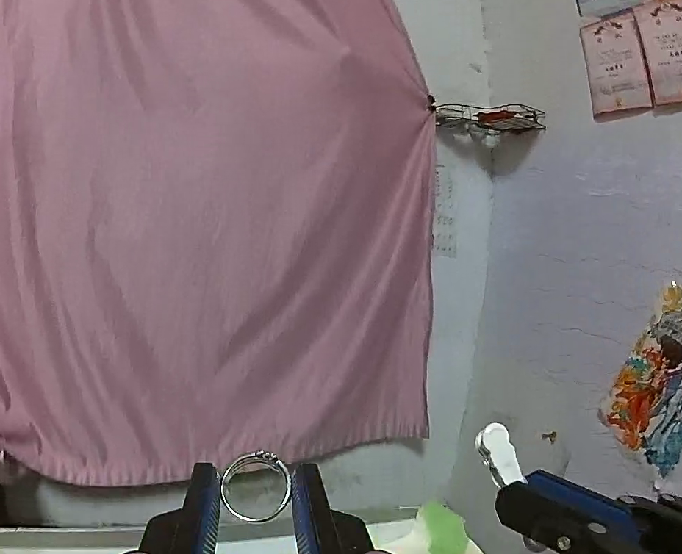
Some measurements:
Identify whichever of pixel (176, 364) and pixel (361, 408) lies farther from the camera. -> I'd go with pixel (361, 408).
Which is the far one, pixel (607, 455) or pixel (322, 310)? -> Pixel (322, 310) is farther.
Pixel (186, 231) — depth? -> Close to 1025 mm.
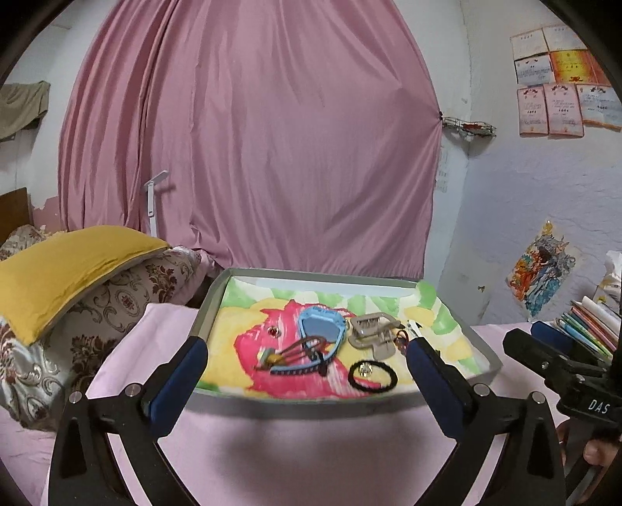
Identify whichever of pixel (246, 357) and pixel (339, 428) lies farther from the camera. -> I'd go with pixel (246, 357).
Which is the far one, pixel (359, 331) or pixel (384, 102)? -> Pixel (384, 102) is farther.
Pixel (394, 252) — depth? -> Close to 1240 mm.
